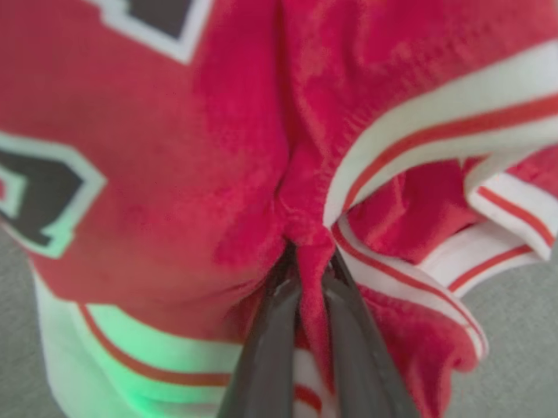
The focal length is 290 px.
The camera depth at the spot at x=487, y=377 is 12.4 cm.
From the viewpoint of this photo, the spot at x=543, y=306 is 12.2 cm away.
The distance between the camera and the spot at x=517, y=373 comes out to 12.4 cm.
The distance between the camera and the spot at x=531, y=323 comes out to 12.2 cm.
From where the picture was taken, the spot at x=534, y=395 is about 12.5 cm away.
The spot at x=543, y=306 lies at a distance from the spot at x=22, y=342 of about 22.3 cm.
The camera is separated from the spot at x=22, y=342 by 11.4 cm.
